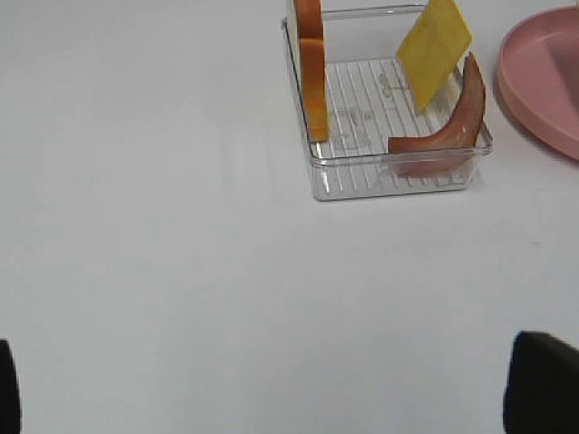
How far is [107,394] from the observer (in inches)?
14.64

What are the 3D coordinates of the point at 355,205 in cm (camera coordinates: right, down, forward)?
(5.0, -0.9, 47.7)

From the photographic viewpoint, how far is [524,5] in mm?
658

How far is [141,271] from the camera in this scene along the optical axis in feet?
1.417

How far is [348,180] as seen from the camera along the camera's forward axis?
0.469 m

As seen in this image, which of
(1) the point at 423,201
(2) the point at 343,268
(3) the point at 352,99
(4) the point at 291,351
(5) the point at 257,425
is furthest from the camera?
(3) the point at 352,99

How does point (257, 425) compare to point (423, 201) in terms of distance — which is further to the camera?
point (423, 201)

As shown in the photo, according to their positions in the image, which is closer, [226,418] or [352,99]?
[226,418]

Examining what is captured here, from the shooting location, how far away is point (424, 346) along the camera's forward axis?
0.400m

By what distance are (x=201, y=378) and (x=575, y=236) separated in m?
0.287

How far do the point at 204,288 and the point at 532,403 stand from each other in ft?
1.074

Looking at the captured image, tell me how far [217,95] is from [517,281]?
0.979ft

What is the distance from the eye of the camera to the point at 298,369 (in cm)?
38.6

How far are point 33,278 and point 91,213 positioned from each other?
0.067 metres

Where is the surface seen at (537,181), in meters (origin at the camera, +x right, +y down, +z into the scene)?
(0.194, -0.028, 0.496)

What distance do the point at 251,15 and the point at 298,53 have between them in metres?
0.213

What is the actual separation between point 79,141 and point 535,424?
47.2cm

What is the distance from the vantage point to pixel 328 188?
47.5 cm

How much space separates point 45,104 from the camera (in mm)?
548

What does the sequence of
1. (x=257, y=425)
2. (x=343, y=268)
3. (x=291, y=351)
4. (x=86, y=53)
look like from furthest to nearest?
(x=86, y=53) → (x=343, y=268) → (x=291, y=351) → (x=257, y=425)

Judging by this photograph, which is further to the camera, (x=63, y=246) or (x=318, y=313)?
(x=63, y=246)

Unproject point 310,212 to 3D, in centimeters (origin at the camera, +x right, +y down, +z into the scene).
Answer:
(1.6, -0.3, 47.1)

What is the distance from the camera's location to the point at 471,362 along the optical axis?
15.46 inches
